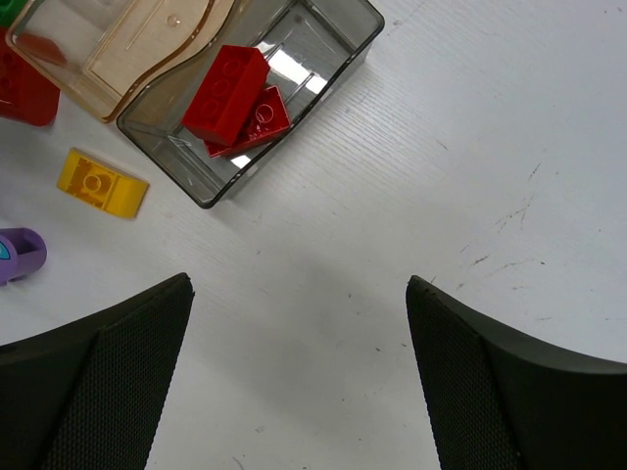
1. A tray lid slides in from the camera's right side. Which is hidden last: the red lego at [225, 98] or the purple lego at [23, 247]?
the purple lego
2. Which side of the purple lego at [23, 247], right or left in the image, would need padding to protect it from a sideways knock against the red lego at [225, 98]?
right
